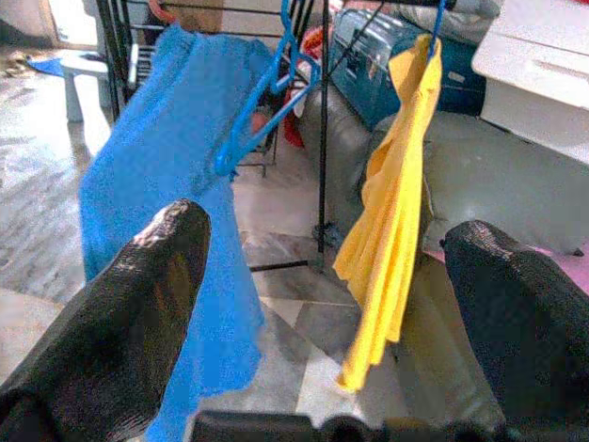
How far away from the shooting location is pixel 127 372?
0.204 feet

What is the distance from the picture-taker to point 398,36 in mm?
957

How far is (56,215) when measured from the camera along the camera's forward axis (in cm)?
126.1

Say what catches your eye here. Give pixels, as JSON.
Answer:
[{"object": "empty blue hanger", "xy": [266, 99]}]

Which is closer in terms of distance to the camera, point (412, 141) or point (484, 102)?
point (412, 141)

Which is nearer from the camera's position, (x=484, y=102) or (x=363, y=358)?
(x=363, y=358)

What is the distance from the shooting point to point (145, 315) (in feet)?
0.211

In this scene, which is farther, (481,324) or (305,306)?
(305,306)

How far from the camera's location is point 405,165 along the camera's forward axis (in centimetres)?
53.5

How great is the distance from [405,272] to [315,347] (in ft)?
1.477

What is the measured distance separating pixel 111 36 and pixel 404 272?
95.0 centimetres

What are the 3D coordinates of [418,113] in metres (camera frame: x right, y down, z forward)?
(0.170, -0.148, 0.526)

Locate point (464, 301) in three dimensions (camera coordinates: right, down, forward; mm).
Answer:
(42, 20, 94)

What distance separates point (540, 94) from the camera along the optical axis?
0.777 meters

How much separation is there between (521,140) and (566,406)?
33.34 inches

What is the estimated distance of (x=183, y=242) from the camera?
0.081 meters

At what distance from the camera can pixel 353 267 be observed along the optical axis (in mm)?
669

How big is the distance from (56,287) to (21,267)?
13.9cm
